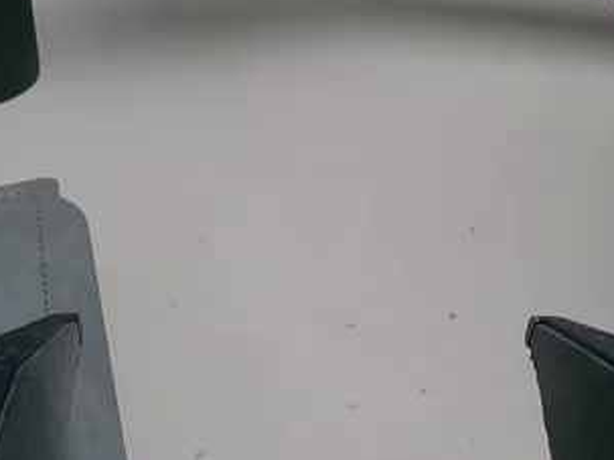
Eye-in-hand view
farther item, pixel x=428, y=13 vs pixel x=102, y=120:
pixel x=428, y=13
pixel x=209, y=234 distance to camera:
24.8 centimetres
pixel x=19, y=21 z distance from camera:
31.7 centimetres
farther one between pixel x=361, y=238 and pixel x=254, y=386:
pixel x=361, y=238
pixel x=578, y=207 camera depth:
26.2 centimetres
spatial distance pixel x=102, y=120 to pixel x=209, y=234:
9.0 centimetres
